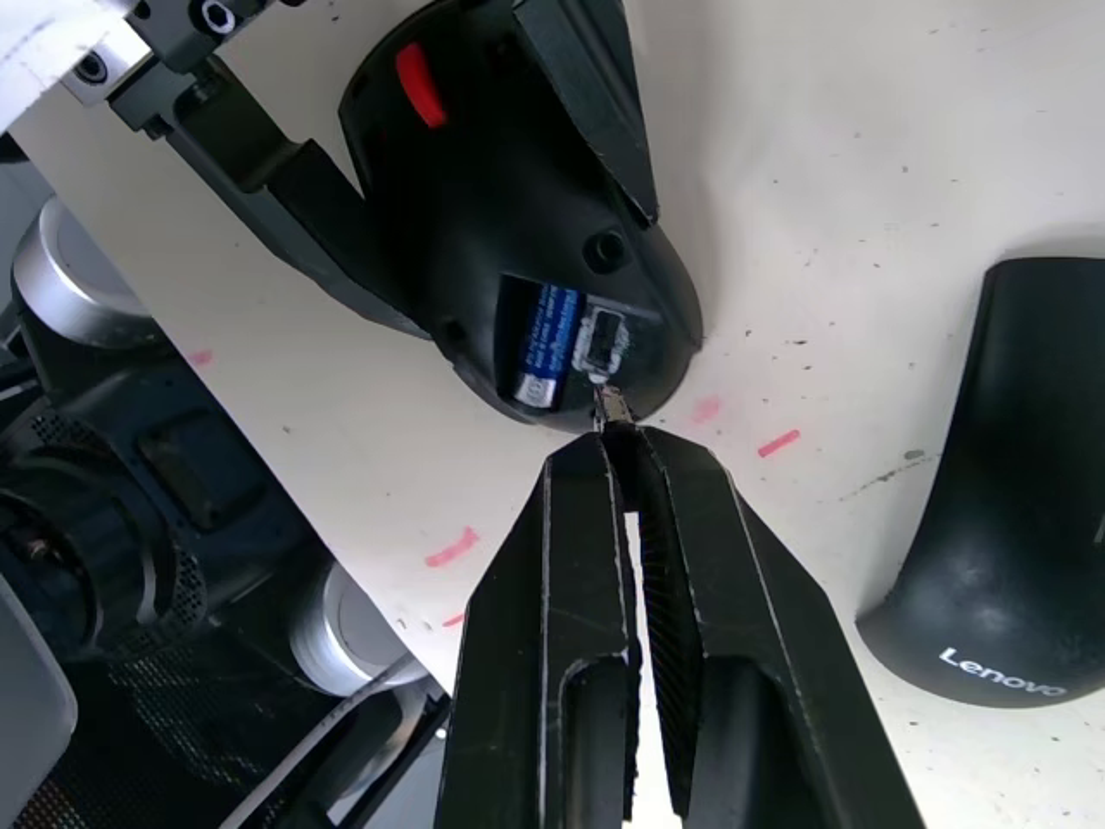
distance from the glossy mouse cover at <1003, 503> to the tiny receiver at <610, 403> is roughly 0.087 meters
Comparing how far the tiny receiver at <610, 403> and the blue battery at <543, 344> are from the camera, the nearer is the tiny receiver.
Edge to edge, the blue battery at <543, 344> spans 0.011 meters.
